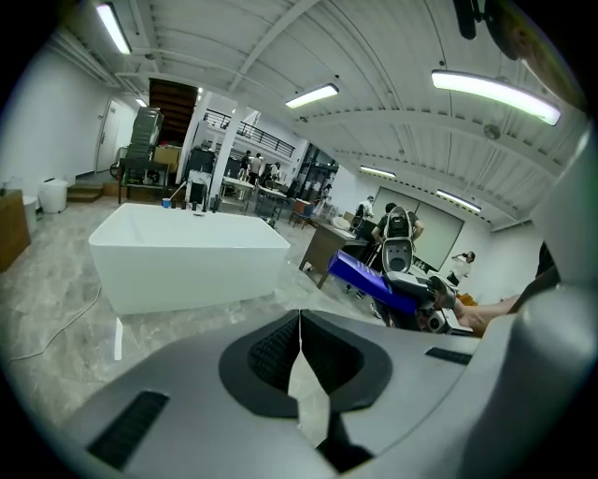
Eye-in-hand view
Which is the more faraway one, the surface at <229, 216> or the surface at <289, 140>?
the surface at <289, 140>

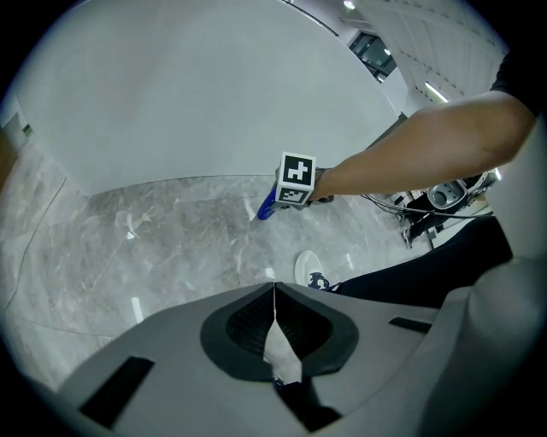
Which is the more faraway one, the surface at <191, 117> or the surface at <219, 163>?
the surface at <219, 163>

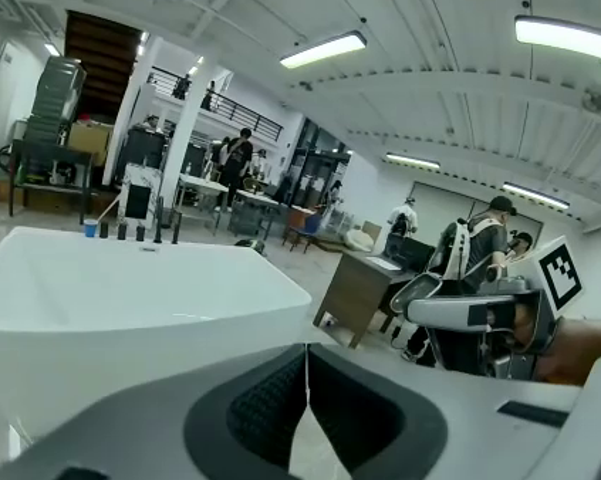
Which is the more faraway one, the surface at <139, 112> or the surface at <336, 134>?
the surface at <336, 134>

